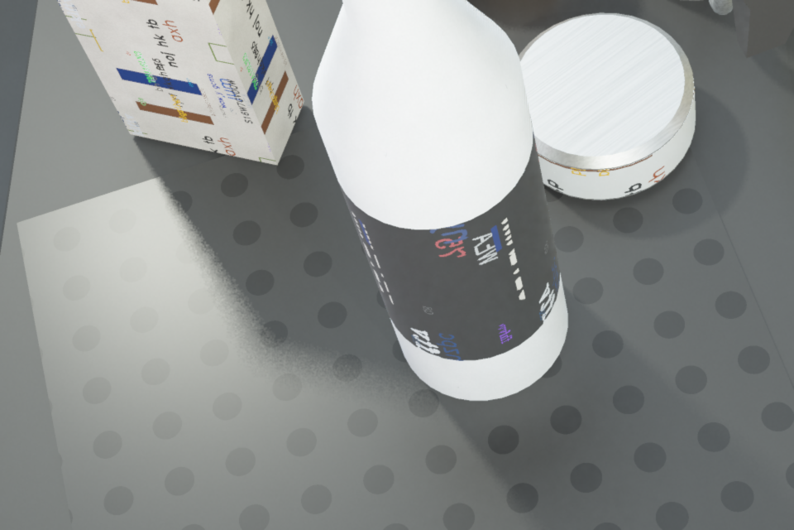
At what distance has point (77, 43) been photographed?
0.919m

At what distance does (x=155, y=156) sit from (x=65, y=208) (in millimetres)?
50

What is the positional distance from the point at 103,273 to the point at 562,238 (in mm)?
217

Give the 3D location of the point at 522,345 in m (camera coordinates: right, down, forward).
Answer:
(0.052, 0.034, 0.749)

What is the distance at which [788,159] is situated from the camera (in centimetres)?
81.6

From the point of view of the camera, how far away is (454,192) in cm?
63.3

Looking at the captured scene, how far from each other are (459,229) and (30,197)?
301 millimetres

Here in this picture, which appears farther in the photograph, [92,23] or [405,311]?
[92,23]

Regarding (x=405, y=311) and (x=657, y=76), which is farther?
(x=657, y=76)

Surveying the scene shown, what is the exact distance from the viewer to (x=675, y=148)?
31.64 inches

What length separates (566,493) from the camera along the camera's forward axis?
29.69 inches

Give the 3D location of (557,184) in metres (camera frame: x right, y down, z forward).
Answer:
(0.073, -0.037, 0.815)

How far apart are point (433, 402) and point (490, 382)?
0.032m

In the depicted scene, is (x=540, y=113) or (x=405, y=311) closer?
(x=405, y=311)

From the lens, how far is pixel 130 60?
0.815 m

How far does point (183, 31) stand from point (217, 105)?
0.057m

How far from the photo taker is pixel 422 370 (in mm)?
778

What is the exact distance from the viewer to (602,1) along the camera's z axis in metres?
0.876

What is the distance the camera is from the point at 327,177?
0.851m

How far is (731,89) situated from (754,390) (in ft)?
0.511

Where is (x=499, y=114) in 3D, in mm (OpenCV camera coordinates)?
(36, -52, 621)
